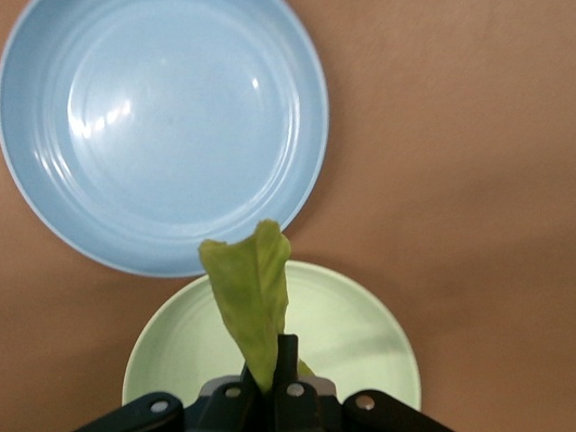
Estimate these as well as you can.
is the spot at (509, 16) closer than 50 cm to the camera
Yes.
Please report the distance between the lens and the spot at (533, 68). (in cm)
Depth: 26.8 cm.
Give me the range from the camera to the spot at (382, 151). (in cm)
Looks like 27.6 cm.
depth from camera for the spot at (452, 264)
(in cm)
29.0 cm.
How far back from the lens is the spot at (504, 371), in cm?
It's roughly 30.4 cm from the lens.
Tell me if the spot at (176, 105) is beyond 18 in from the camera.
No.
